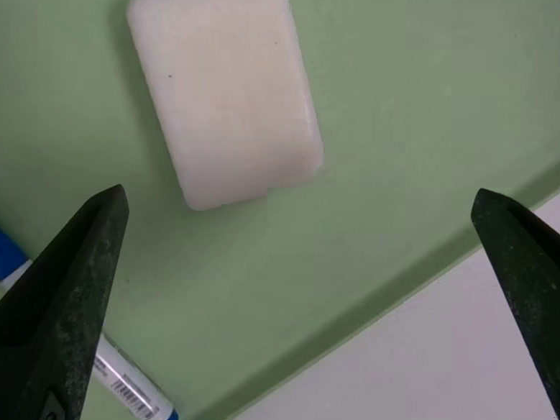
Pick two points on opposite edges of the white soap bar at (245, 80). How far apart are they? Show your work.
Actual size ≈ 6.0 cm
Endpoints: (153, 104), (304, 66)
Size in pixels = √((304 − 153)² + (104 − 66)²) = 156 px
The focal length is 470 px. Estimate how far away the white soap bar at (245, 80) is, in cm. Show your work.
Depth = focal length × actual size ÷ size in pixels = 470 × 6.0 ÷ 156 = 18.1 cm
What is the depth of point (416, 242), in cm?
22.9
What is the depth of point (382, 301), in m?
0.233
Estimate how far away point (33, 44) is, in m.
0.193
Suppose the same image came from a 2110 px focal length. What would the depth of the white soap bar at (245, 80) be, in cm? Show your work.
Depth = focal length × actual size ÷ size in pixels = 2110 × 6.0 ÷ 156 = 81.2 cm
